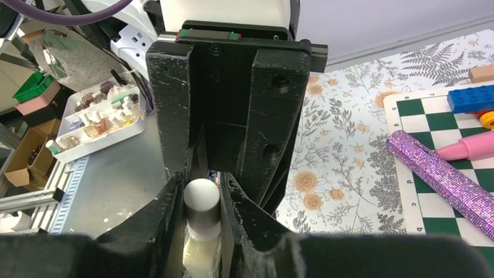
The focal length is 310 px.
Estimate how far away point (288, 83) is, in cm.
12.7
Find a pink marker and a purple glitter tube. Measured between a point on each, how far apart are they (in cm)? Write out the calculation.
Pink marker: at (486, 144), depth ≈ 42.8 cm
Purple glitter tube: at (482, 207), depth ≈ 37.1 cm
Offset across the image ≈ 9.4 cm
Depth offset = 42.8 - 37.1 = 5.7 cm
Distance = √(offset across the image² + depth offset²) = √(9.4² + 5.7²) = 11.0 cm
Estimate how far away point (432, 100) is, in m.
0.531
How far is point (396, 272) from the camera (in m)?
0.030
